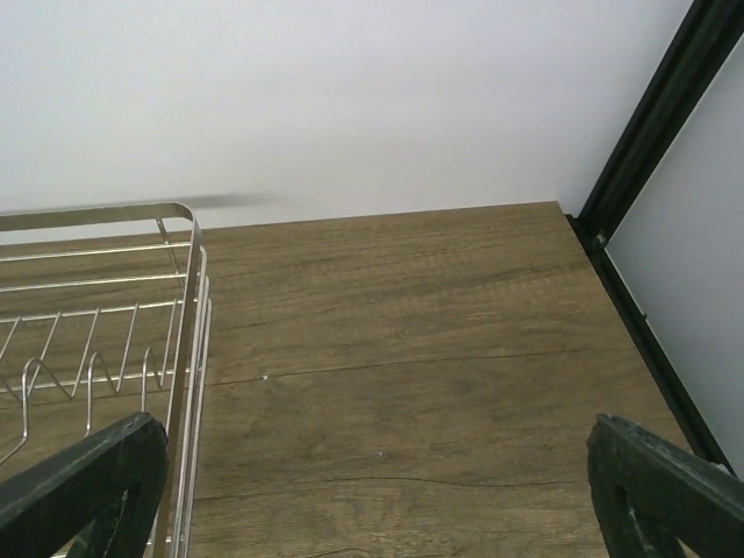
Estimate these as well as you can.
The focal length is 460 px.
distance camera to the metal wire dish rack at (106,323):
37.5 centimeters
